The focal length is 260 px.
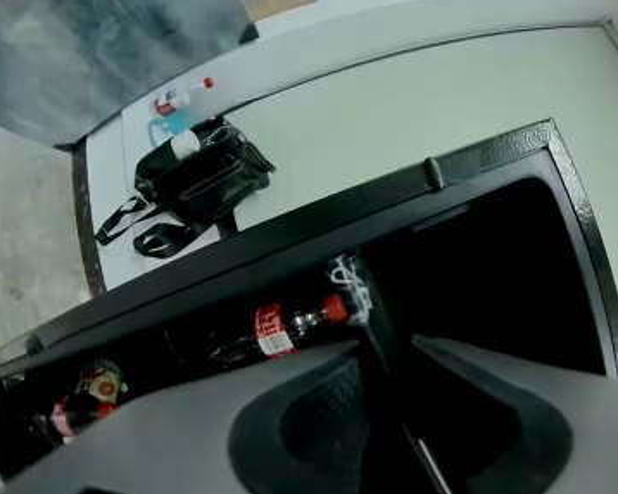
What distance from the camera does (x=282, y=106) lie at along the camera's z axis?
0.878 meters

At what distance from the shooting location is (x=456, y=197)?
140mm

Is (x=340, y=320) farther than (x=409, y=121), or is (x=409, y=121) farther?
(x=409, y=121)

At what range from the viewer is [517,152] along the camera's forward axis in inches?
5.13

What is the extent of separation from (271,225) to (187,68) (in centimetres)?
80.8

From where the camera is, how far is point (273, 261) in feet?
0.532

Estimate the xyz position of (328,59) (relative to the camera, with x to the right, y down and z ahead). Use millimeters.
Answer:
(36, -660, 795)

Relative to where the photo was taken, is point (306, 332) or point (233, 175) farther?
point (233, 175)

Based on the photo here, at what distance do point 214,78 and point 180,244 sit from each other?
0.521 meters

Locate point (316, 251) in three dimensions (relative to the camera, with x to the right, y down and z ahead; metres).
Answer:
(0.004, 0.003, 0.157)

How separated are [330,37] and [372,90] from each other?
234 mm

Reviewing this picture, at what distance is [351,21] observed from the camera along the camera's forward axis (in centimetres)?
63.4

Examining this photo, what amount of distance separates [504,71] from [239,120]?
1.057 meters

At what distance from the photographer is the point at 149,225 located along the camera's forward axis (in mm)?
713

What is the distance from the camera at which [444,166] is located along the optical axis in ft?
0.463

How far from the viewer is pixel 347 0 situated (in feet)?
1.967

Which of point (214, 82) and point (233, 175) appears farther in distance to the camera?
point (214, 82)
